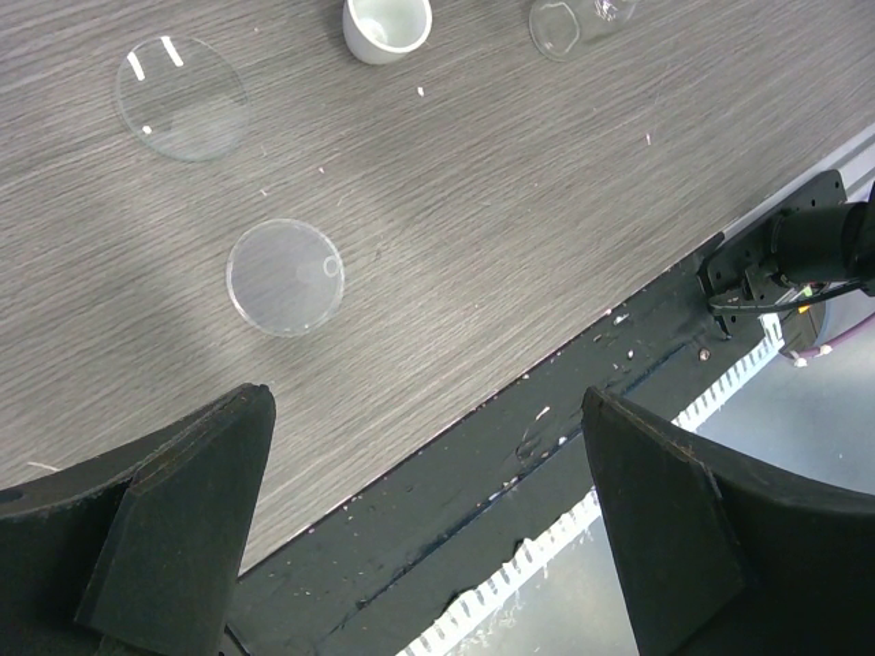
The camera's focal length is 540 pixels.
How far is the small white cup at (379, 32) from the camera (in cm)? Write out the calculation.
Real size ≈ 4.4 cm
Opposite edges: (343, 32), (428, 32)
Size in pixels = 428 - 343 = 85 px
Depth = focal length * real size / size in pixels = 540 * 4.4 / 85 = 28.0 cm
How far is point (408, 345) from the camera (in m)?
0.33
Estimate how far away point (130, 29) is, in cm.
25.7
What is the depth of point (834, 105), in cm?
49.9
